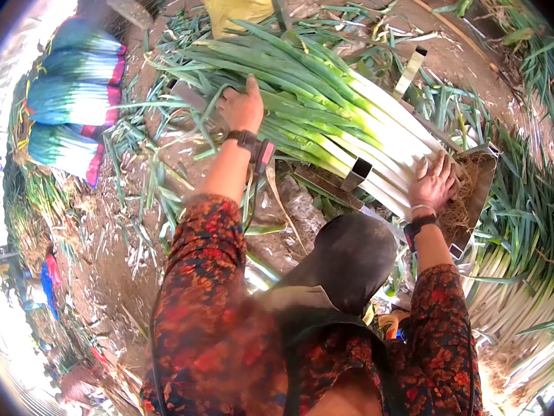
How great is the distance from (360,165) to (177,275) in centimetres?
26.5

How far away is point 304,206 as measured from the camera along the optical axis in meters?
0.730

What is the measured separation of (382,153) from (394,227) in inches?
8.03

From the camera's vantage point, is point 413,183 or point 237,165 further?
point 413,183

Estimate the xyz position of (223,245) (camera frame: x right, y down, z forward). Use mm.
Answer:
(-71, 50, 277)

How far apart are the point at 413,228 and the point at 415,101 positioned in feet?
1.604

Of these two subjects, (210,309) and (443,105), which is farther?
(443,105)

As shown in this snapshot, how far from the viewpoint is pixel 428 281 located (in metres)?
0.267

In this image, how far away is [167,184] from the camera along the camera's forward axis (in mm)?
857

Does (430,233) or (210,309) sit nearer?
(210,309)

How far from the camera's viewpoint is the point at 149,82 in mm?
877

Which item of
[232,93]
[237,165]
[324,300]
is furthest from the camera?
[232,93]

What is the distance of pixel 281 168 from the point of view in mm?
747

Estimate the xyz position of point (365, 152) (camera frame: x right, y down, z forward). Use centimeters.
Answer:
(19.1, -12.1, 42.2)

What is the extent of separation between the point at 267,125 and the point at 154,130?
2.488ft

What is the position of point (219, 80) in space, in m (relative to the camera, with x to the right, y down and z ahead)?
(-0.148, -0.326, 0.461)

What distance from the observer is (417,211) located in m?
0.378

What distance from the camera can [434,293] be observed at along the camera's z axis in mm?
245

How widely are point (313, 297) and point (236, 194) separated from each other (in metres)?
0.200

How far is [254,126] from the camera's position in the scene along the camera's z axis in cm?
37.7

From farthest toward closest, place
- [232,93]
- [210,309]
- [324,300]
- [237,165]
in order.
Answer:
[232,93] → [237,165] → [324,300] → [210,309]

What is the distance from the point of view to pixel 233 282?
0.758ft

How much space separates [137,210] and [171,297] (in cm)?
96.2
